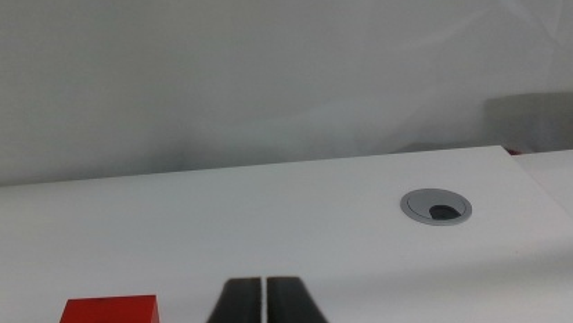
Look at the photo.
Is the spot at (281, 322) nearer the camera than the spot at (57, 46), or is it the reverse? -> The spot at (281, 322).
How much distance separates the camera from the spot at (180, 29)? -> 556mm.
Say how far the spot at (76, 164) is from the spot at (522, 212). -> 402mm.
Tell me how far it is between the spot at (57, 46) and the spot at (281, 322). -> 498mm.
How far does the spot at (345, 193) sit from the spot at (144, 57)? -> 217mm.
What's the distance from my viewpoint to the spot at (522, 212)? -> 535mm.
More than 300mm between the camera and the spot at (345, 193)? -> Yes.
